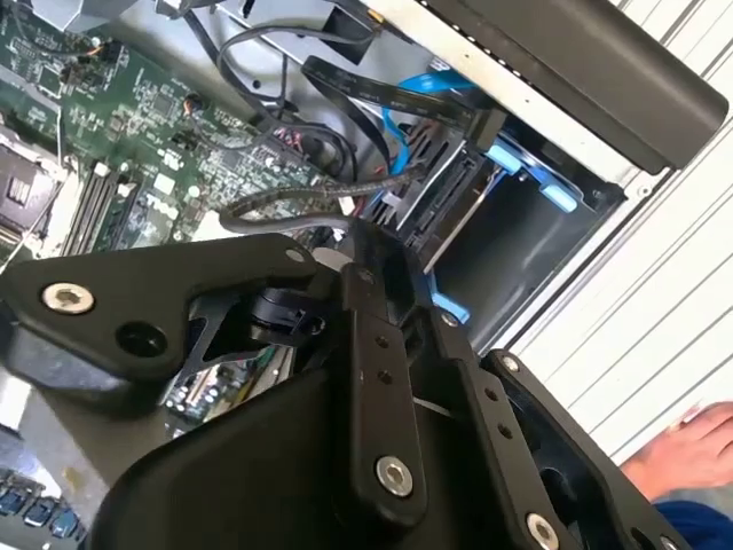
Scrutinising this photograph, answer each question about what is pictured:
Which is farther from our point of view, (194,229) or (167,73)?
(194,229)

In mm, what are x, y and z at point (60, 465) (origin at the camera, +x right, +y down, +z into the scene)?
(-44, 28, 65)

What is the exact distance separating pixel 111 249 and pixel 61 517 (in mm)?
202

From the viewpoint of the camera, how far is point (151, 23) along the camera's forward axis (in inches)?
12.28

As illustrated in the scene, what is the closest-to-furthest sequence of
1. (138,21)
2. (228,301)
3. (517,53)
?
(228,301) < (517,53) < (138,21)

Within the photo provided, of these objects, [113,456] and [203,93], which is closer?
[113,456]

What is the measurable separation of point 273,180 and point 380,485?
30.1 centimetres

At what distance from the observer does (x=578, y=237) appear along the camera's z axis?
200 mm

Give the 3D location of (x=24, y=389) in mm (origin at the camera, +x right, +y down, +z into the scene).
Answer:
(-51, 17, 67)

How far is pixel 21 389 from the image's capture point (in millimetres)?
68

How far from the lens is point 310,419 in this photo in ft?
0.26

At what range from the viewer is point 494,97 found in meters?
0.17

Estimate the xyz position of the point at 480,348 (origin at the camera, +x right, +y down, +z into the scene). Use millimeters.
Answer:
(57, 38, 225)

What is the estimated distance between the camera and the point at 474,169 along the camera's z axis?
198mm

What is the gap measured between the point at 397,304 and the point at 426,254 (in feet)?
0.28

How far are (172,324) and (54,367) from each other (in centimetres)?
1.7

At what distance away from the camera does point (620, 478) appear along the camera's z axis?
89 millimetres

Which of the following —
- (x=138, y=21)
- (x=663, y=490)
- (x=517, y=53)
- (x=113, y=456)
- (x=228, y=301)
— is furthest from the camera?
(x=663, y=490)

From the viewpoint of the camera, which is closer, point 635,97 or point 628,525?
point 628,525

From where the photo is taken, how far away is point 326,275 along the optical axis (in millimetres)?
121

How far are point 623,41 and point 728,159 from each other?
0.24 metres

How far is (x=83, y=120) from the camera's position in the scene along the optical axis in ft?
1.08

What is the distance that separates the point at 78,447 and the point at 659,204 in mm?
395
